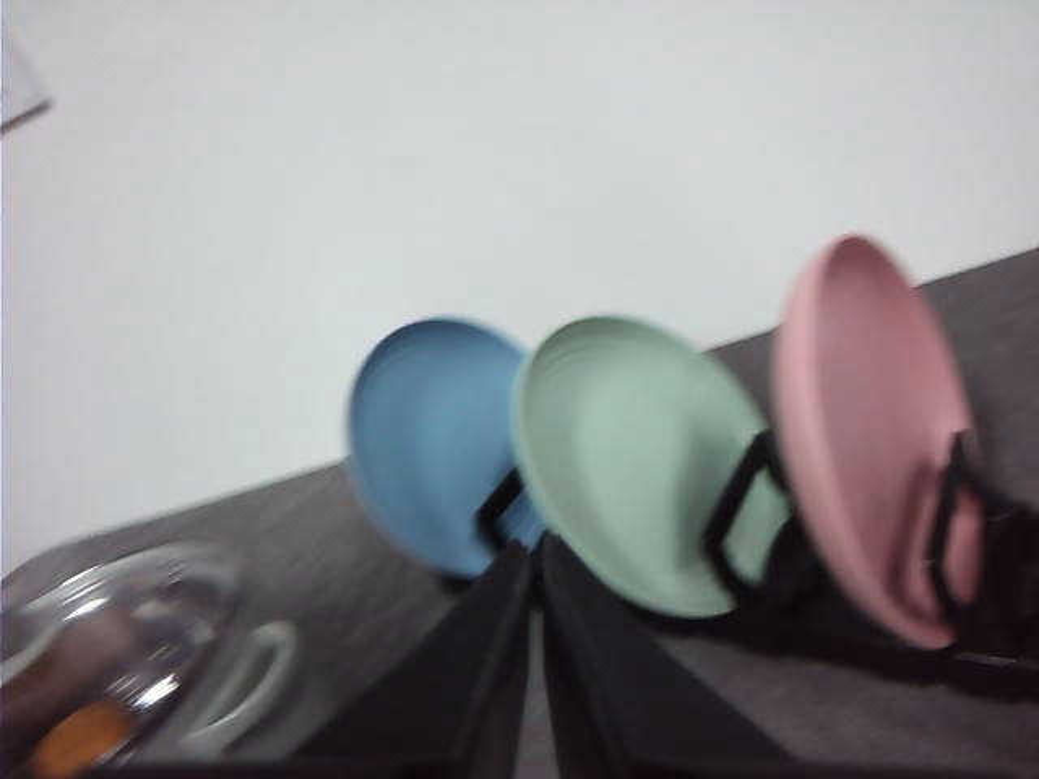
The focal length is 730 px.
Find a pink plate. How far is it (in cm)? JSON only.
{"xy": [870, 401], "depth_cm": 40.2}
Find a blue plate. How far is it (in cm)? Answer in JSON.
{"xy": [427, 417], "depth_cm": 55.7}
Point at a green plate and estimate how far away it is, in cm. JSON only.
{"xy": [633, 426], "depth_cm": 49.6}
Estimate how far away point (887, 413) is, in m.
0.41
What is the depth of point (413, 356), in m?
0.56
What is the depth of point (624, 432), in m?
0.49
